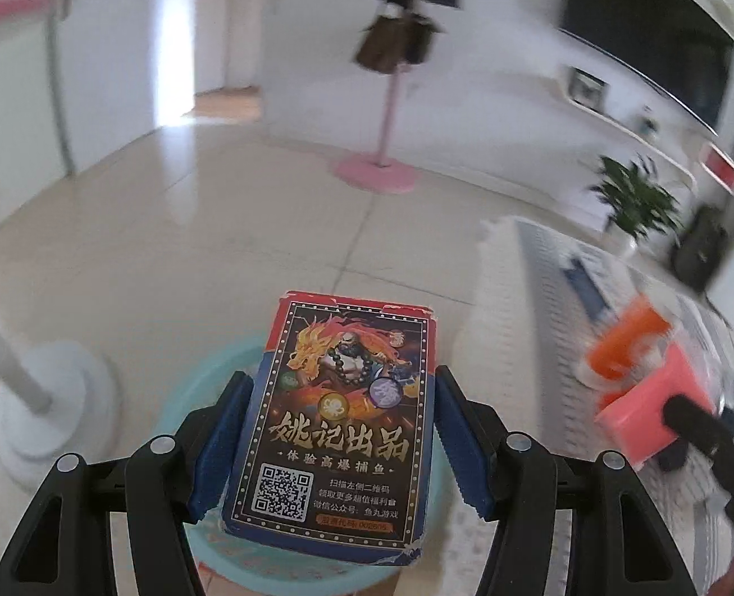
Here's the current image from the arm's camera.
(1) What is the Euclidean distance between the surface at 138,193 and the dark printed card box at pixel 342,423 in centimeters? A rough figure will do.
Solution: 146 cm
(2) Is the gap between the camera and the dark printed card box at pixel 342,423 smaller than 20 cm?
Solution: yes
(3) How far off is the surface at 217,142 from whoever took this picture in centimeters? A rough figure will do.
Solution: 158 cm
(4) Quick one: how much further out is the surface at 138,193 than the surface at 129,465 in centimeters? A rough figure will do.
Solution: 107 cm
